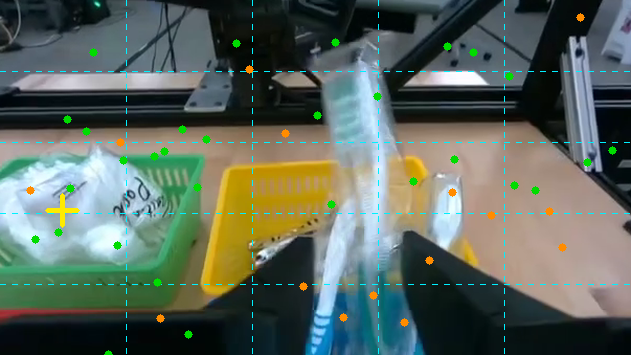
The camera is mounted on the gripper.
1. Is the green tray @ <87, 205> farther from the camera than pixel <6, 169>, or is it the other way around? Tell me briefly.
Between the green tray @ <87, 205> and pixel <6, 169>, the object deeper in the scene is pixel <6, 169>.
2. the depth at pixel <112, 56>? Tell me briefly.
The distance from the camera to pixel <112, 56> is 307.0 centimetres.
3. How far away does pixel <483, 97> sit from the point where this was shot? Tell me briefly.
The distance between the lens and pixel <483, 97> is 45.3 centimetres.
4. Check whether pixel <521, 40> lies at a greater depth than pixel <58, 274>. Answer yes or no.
Yes.
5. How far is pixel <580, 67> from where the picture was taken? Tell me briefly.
The range from the camera to pixel <580, 67> is 36.2 centimetres.
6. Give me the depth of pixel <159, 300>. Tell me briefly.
In camera coordinates, pixel <159, 300> has a depth of 20.1 centimetres.
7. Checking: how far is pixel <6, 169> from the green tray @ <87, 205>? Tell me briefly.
Straight-line distance, pixel <6, 169> to the green tray @ <87, 205>: 10.1 centimetres.
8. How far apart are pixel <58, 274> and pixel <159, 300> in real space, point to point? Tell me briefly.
The vector from pixel <58, 274> to pixel <159, 300> has a length of 5.3 centimetres.
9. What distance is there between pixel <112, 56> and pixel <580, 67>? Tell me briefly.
The actual distance between pixel <112, 56> and pixel <580, 67> is close to 355.9 centimetres.
